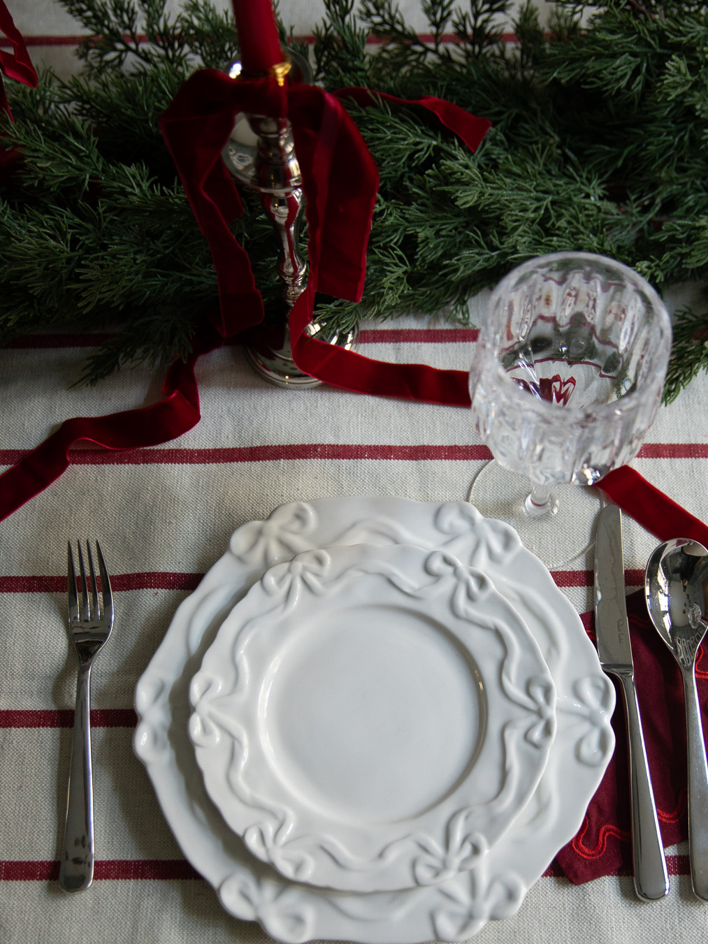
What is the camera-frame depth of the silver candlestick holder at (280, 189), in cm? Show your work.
Edges: (257, 114), (289, 388)
Actual size across the view ≈ 16.7 cm
Size in pixels = √((289 − 257)² + (388 − 114)²) = 276 px
Focal length ≈ 860 px
Distance = focal length × actual size ÷ size in pixels = 860 × 16.7 ÷ 276 = 52.0 cm
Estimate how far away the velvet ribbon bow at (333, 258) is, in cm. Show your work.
Edges: (194, 73), (468, 405)
Actual size across the view ≈ 27.2 cm
Size in pixels = √((468 − 194)² + (405 − 73)²) = 430 px
Distance = focal length × actual size ÷ size in pixels = 860 × 27.2 ÷ 430 = 54.4 cm
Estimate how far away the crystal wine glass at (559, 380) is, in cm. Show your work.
Edges: (594, 253), (525, 543)
Actual size across the view ≈ 20.9 cm
Size in pixels = √((594 − 525)² + (543 − 253)²) = 298 px
Distance = focal length × actual size ÷ size in pixels = 860 × 20.9 ÷ 298 = 60.3 cm
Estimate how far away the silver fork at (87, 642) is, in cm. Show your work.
Edges: (87, 541), (81, 891)
Actual size across the view ≈ 22.8 cm
Size in pixels = √((87 − 81)² + (891 − 541)²) = 350 px
Distance = focal length × actual size ÷ size in pixels = 860 × 22.8 ÷ 350 = 56.0 cm
